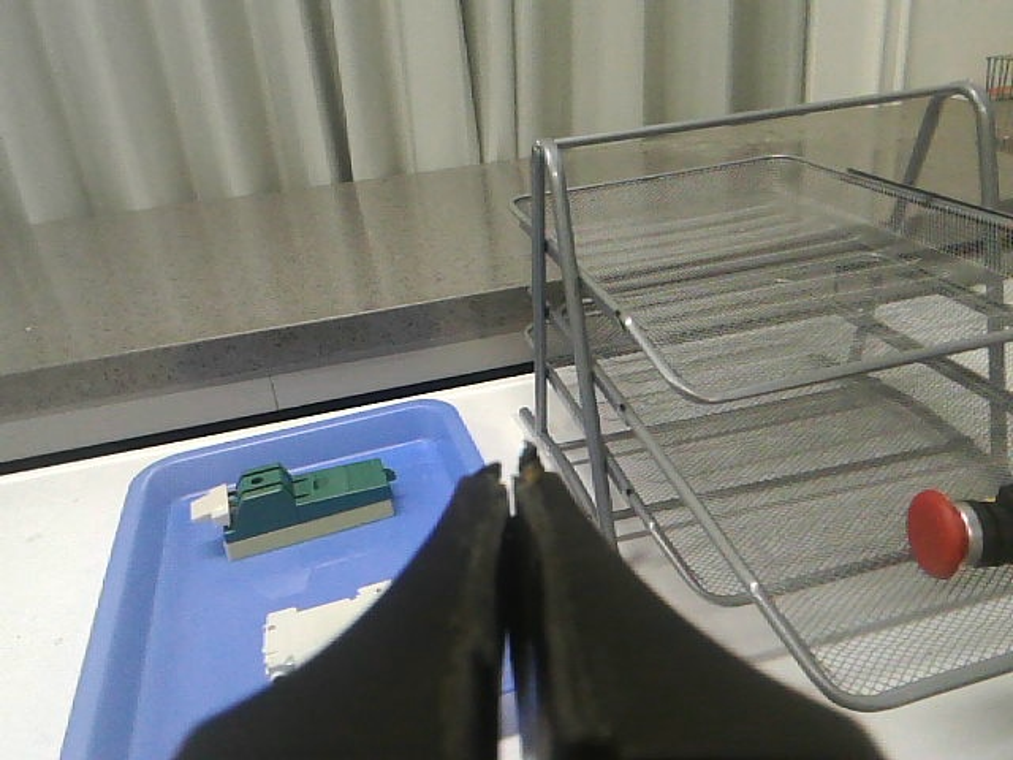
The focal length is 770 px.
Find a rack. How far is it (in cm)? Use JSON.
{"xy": [757, 262], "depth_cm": 56.1}
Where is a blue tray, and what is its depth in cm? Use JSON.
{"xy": [174, 656], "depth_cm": 47.2}
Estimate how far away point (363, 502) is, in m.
0.566
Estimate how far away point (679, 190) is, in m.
0.694
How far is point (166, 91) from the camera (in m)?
1.218
